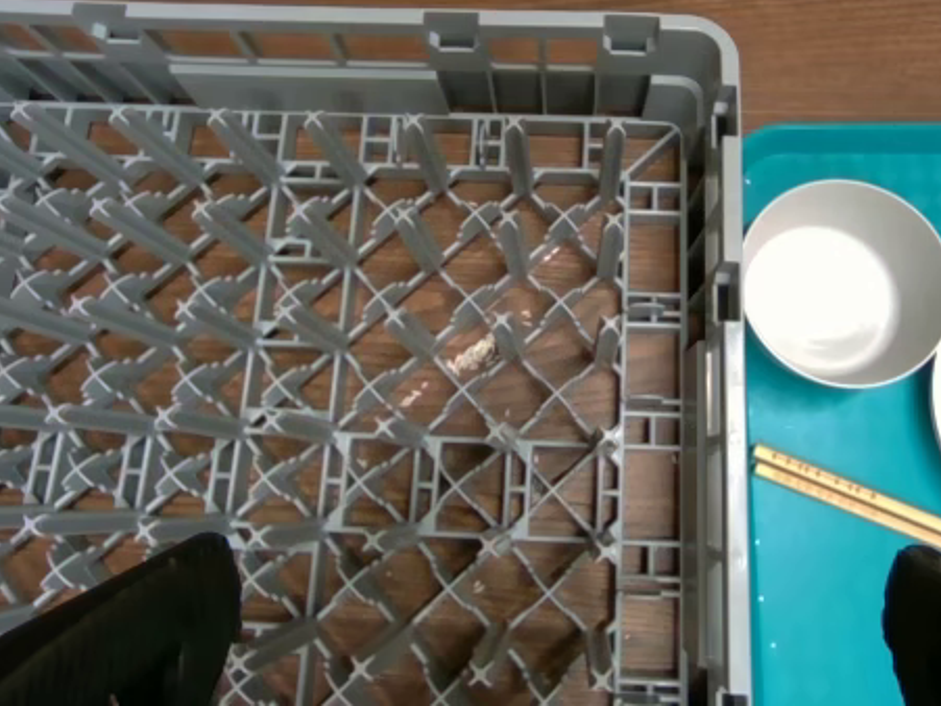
[request] Must the end effector translate rightward to align with the dish rack at (316, 38)? Yes or no?
[reply] no
[request] In the wrist-mounted camera's frame, is an up or a down shift needed to point at the dish rack at (316, 38)?
[reply] up
[request] Guess how far the dish rack at (316, 38) is from the lens. No need to be exact.
[reply] approx. 39 cm
